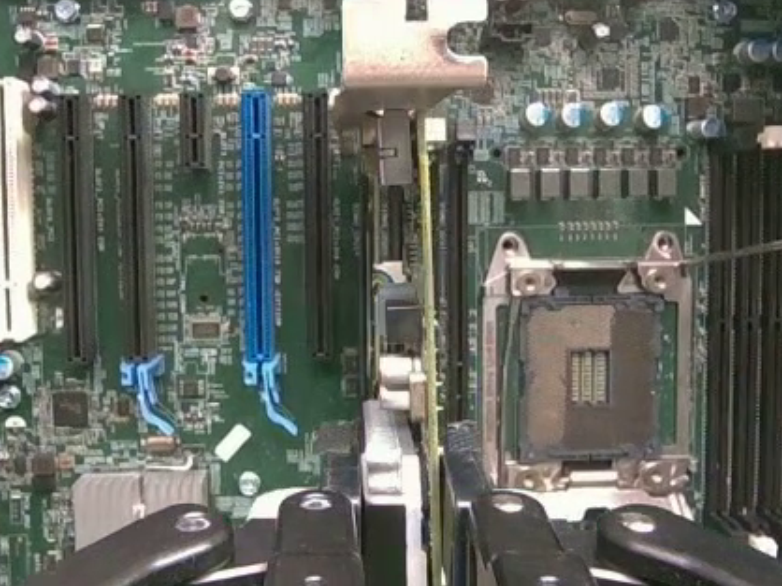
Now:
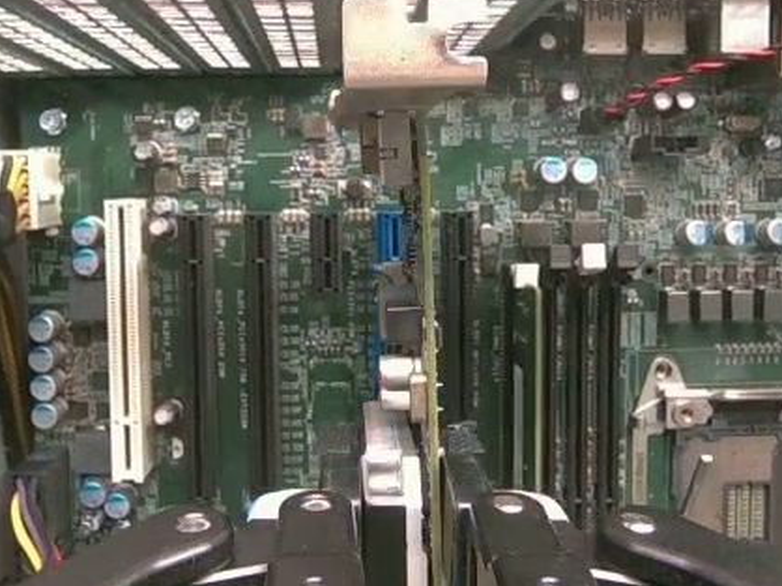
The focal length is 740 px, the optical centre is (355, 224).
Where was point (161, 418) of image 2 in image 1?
[41, 284]
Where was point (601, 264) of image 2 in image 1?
[442, 137]
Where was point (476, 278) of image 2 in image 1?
[335, 158]
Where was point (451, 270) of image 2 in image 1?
[310, 149]
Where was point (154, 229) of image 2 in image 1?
[33, 107]
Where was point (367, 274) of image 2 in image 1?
[235, 154]
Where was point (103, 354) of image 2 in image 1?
out of view
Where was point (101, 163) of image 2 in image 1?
out of view
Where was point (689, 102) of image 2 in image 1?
out of view
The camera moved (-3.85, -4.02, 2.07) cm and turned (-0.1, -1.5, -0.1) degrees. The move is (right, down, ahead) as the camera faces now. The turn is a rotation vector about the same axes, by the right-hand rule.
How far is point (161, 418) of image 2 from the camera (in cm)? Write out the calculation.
In image 1: (41, 284)
Lens distortion: small
Without the rotation = (41, 284) rotated by (0.1, 1.5, 0.1) degrees = (64, 282)
Shift in y = 282 - 418 = -136 px
Pixels from centre = 282 - 224 = 58 px
Depth = (focal length · move down - pixels from centre · move ahead) / shift = (740 · (-4.02) - 58 · 2.07) / (-136) = (-2974.8 - 120.06) / (-136) = -3094.86 / (-136) = 22.8 cm
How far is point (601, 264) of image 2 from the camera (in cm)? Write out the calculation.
In image 1: (442, 137)
Lens distortion: small
Without the rotation = (442, 137) rotated by (0.1, 1.5, 0.1) degrees = (462, 136)
Shift in x = 462 - 601 = -139 px
Pixels from centre = 462 - 355 = 107 px
Depth = (focal length · move right - pixels from centre · move ahead) / shift = (740 · (-3.85) - 107 · 2.07) / (-139) = (-2849 - 221.49) / (-139) = -3070.49 / (-139) = 22.1 cm
